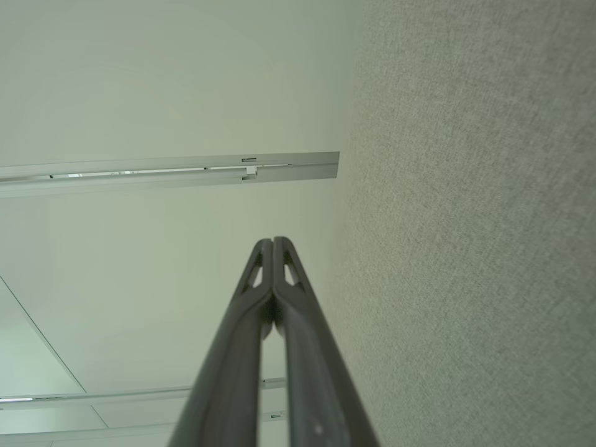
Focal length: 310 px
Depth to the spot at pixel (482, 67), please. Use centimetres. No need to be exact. 16 cm
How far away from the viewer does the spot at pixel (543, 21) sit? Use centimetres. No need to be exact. 13 cm
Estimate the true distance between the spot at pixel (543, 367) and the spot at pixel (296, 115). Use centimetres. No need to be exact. 62 cm
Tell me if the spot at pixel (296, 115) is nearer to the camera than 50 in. yep
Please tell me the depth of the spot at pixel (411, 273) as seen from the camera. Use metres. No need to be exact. 0.24 m
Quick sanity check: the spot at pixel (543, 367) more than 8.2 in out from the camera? nope
